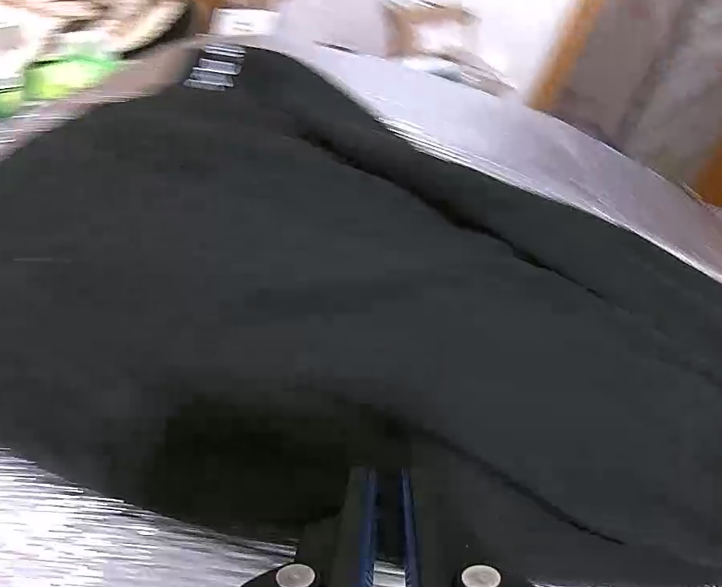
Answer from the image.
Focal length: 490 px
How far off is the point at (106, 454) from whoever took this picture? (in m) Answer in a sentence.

Looking through the camera, the point at (106, 454) is about 0.13 meters away.

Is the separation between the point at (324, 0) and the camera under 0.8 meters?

No

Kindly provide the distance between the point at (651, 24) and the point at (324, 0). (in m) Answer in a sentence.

The Euclidean distance from the point at (651, 24) to the point at (324, 0) measures 1.13 meters.

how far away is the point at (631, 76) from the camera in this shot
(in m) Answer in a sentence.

Seen from the camera, the point at (631, 76) lies at a depth of 1.47 meters.

